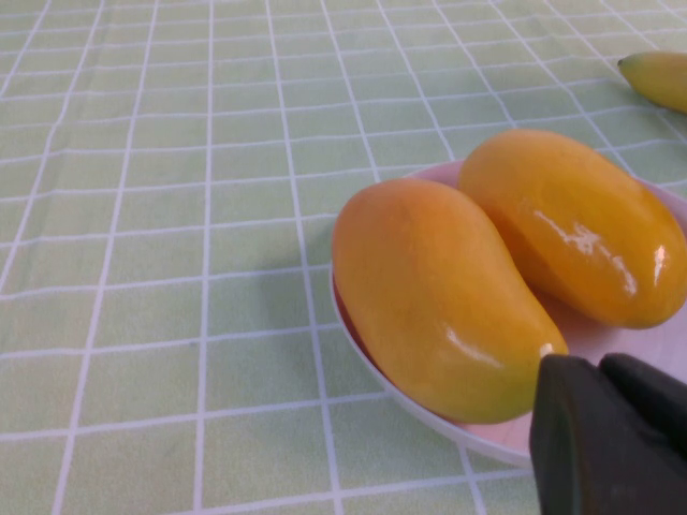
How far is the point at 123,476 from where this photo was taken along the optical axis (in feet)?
0.768

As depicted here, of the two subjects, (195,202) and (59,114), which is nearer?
(195,202)

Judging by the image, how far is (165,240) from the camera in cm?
33.2

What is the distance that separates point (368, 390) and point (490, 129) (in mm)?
215

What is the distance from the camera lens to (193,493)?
22.9cm

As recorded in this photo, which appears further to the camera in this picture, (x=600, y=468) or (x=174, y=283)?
(x=174, y=283)

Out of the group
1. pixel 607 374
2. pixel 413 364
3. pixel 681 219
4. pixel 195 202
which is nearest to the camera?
pixel 607 374

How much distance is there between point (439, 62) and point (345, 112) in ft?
0.322

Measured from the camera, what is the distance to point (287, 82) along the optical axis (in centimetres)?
45.8

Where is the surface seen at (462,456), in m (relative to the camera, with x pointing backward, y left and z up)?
(-0.237, -0.045, -0.070)

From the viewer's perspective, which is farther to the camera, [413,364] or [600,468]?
[413,364]

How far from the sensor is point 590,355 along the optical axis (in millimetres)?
267

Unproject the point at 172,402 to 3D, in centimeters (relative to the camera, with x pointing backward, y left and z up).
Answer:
(-25.7, 6.6, -5.4)

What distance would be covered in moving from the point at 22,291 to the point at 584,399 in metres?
0.281

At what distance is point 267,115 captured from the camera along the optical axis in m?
0.424

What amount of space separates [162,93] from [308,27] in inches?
5.71

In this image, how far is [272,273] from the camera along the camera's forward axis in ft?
1.026

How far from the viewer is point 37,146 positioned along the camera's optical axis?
399 mm

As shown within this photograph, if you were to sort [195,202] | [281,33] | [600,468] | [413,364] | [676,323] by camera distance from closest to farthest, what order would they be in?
[600,468] < [413,364] < [676,323] < [195,202] < [281,33]

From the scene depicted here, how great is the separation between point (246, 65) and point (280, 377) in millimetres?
290

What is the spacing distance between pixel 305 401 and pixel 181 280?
0.094 metres

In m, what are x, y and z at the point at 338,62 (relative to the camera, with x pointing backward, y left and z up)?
(-0.479, 0.001, 0.150)

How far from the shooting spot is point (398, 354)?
21.7 centimetres
